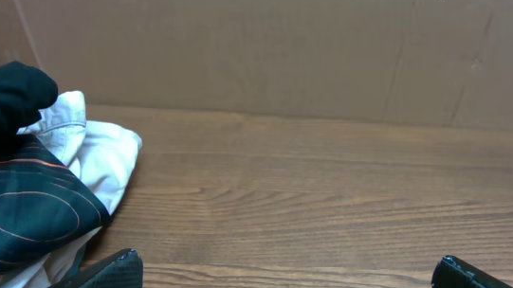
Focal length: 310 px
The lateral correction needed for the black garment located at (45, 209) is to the left.
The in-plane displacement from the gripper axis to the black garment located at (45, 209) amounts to 165 millimetres to the left and 50 millimetres down.
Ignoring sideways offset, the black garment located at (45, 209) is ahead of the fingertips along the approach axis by 99 millimetres.
